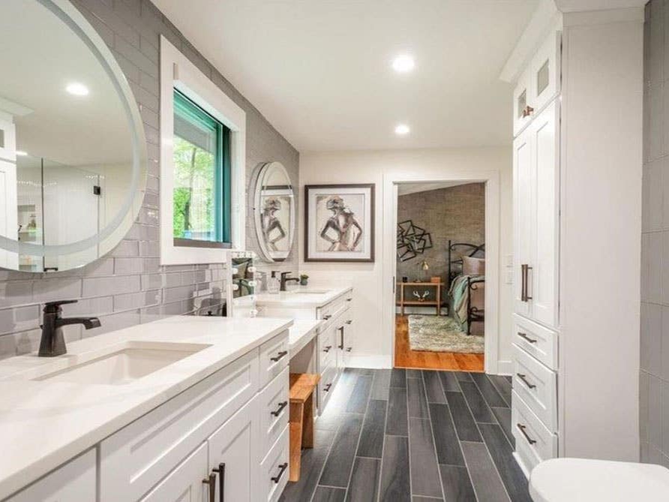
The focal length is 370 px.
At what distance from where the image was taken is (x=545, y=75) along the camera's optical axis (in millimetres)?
1803

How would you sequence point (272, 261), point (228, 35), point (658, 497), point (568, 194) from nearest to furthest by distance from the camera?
1. point (658, 497)
2. point (568, 194)
3. point (228, 35)
4. point (272, 261)

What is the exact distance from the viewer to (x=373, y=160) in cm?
402

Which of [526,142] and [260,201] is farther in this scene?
[260,201]

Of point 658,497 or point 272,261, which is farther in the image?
point 272,261

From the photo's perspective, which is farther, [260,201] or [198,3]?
[260,201]

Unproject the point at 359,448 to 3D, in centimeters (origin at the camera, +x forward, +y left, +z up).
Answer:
(229, -16, -122)

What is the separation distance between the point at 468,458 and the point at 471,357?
2.26 meters

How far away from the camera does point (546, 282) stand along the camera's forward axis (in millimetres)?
1765

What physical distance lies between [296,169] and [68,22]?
2.86m

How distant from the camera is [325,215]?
4073 millimetres

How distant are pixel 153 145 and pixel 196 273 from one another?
0.72m

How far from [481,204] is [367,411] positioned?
19.7 feet

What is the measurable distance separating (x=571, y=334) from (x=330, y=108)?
2226mm

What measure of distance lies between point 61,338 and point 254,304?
4.15 ft

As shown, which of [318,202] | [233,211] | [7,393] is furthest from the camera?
[318,202]

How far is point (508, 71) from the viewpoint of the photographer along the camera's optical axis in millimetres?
2203

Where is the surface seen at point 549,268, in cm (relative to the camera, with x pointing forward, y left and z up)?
(172, -101, -8)

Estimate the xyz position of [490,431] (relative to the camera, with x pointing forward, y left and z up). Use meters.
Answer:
(2.52, -1.07, -1.23)

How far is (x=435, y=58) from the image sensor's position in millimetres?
2144

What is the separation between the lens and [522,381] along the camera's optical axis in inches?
81.8

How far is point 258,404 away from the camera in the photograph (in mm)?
1401

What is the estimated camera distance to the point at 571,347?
162 centimetres
